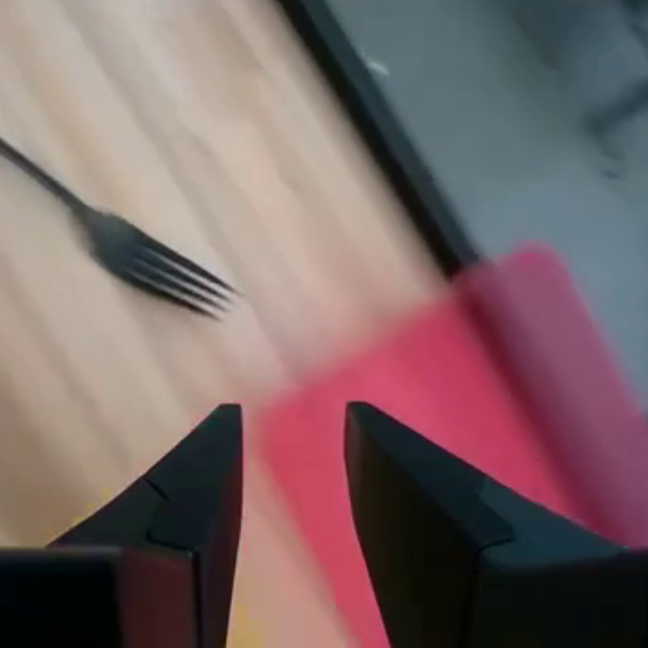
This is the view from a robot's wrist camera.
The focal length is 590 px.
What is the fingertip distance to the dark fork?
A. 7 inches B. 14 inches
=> A.
